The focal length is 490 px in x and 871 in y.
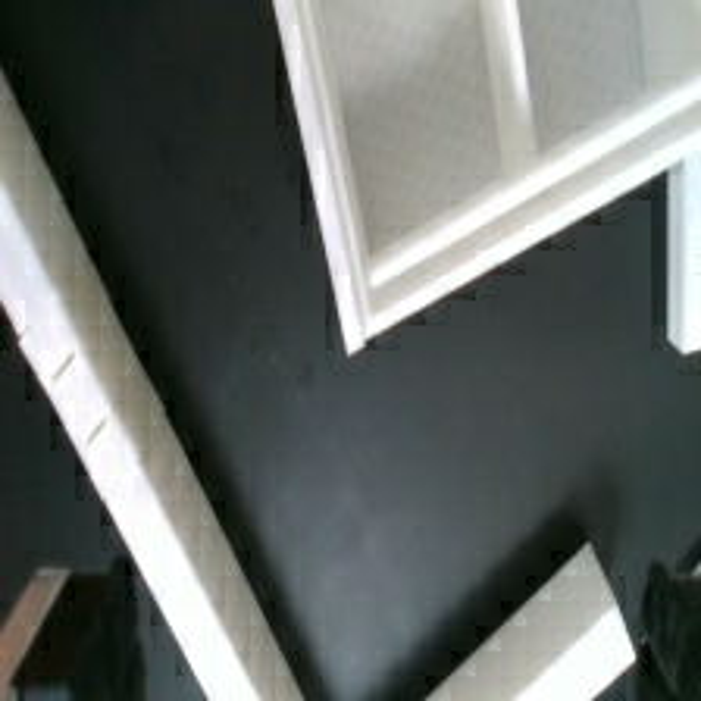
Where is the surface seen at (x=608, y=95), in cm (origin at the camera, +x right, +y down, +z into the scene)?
(10.7, -5.9, 20.9)

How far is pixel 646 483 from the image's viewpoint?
0.24m

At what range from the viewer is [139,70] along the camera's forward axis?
8.42 inches

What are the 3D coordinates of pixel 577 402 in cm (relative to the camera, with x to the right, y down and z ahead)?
(10.6, 1.5, 23.7)

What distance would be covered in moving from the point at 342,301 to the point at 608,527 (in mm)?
165

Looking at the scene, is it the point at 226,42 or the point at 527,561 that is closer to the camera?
the point at 226,42

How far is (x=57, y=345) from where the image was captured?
0.20 metres

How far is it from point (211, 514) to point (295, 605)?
52 millimetres

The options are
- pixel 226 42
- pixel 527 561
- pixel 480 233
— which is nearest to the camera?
pixel 480 233

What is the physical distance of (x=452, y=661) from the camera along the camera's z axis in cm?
26.3

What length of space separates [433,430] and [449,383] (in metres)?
0.01

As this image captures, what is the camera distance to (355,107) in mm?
212

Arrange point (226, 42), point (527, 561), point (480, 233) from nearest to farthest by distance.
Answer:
point (480, 233), point (226, 42), point (527, 561)

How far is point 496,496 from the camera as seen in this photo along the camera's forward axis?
0.808ft

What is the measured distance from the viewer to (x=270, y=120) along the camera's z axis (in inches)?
8.53

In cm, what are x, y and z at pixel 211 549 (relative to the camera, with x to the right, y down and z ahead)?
(-6.9, 5.5, 23.7)

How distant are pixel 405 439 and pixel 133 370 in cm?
12.9

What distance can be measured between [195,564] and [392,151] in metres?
0.14

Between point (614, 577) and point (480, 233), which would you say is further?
point (614, 577)

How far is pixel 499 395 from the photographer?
23.7 cm

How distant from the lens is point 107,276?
230 mm

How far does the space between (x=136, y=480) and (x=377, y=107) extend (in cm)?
13.8
